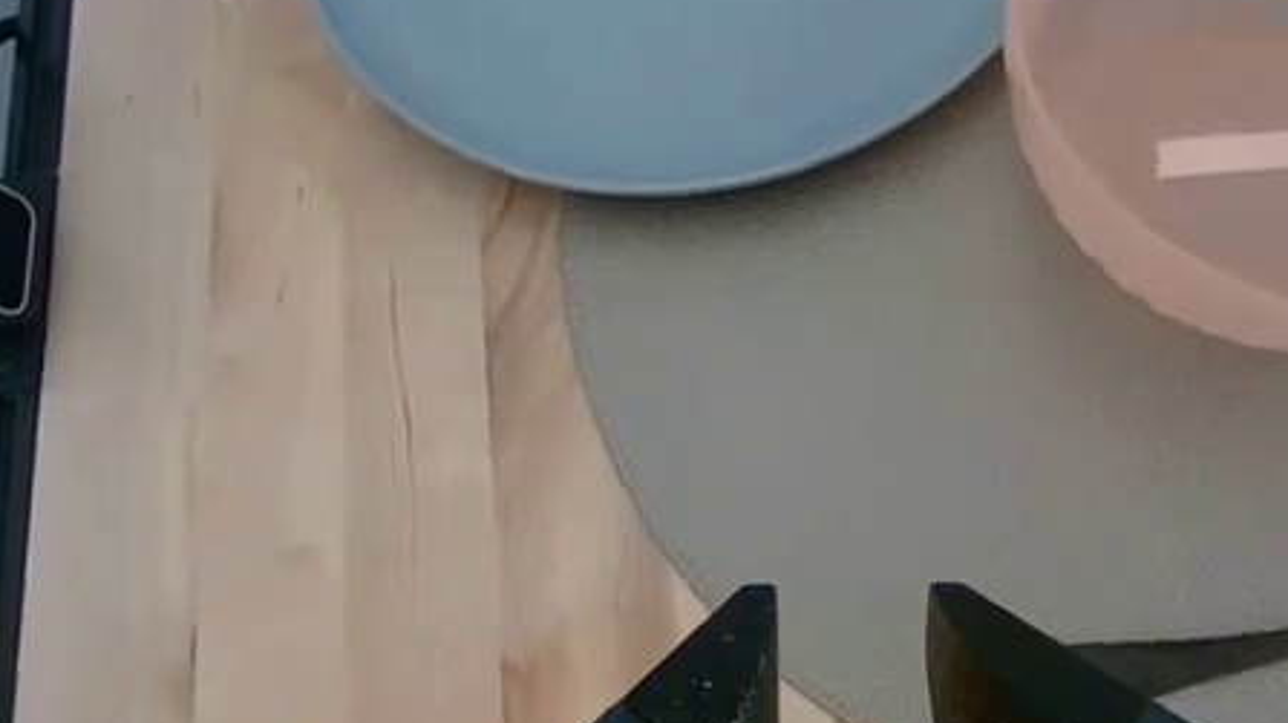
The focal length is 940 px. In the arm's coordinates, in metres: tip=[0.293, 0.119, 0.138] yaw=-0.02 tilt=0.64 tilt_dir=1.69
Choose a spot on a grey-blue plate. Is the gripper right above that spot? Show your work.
Grey-blue plate: pixel (649, 64)
Where the gripper would land: (874, 677)
Gap right in the picture ≈ -0.068 m
Gap up in the picture ≈ 0.195 m
Picture right, in the arm's axes = (cos(yaw), sin(yaw)) = (cos(-0.02), sin(-0.02)) = (1.000, -0.020)
Picture up, in the arm's axes = (-sin(yaw), cos(yaw)) = (0.020, 1.000)
Move = gap right × picture right + gap up × picture up = -0.068 × (1.000, -0.020) + 0.195 × (0.020, 1.000) = (-0.064, 0.196) m
Goal = tip + move = (0.293, 0.119) + (-0.064, 0.196) = (0.229, 0.315) m
Length of the move = √((-0.064)² + 0.196²) = 0.206 m
Lined up (within 0.02 m)? 0.206 ≥ 0.02, so no
